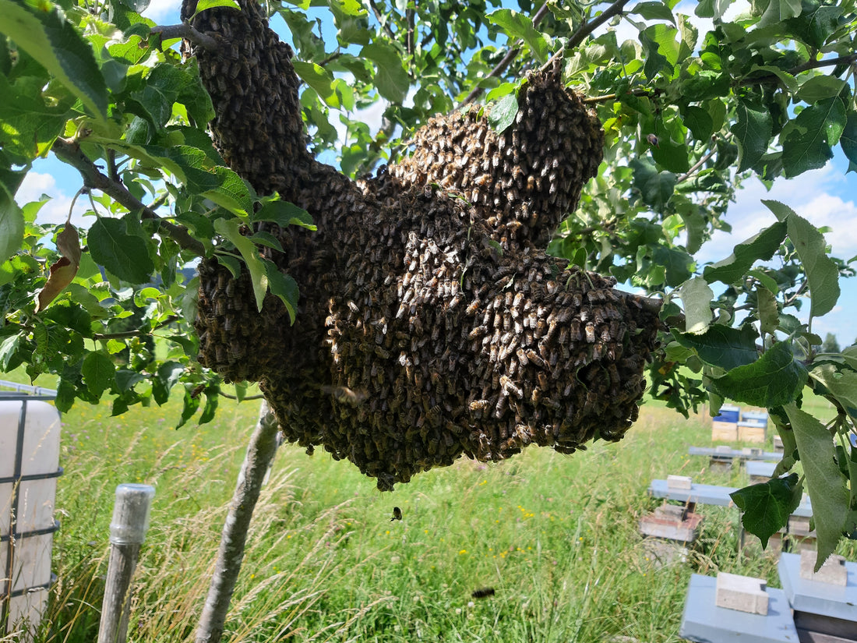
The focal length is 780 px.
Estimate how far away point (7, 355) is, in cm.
64.9
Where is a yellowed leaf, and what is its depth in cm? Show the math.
Location: (61, 266)
Opposite edges: (43, 309), (76, 229)
Size in the image = sqrt((76 - 43)^2 + (309 - 229)^2) = 87 px
Physical size: about 5.4 cm
Depth = focal length * physical size / size in the image = 780 * 5.4 / 87 = 48.4 cm
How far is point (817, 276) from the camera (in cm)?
46.0
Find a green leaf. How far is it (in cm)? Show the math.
Location: (821, 479)
Opposite edges: (791, 402), (833, 551)
Size in the image = sqrt((833 - 791)^2 + (551 - 402)^2) = 155 px
Physical size: about 8.5 cm
Depth = focal length * physical size / size in the image = 780 * 8.5 / 155 = 42.8 cm
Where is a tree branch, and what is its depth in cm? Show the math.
Location: (121, 194)
Opposite edges: (53, 144), (204, 256)
Size in the image = sqrt((204 - 53)^2 + (256 - 144)^2) = 188 px
Physical size: about 10.8 cm
Depth = focal length * physical size / size in the image = 780 * 10.8 / 188 = 44.8 cm
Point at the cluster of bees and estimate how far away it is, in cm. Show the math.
Location: (513, 161)
Opposite edges: (391, 174), (603, 146)
Size in the image = sqrt((603 - 391)^2 + (174 - 146)^2) = 214 px
Physical size: about 16.3 cm
Depth = focal length * physical size / size in the image = 780 * 16.3 / 214 = 59.4 cm
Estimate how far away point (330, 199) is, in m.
0.61
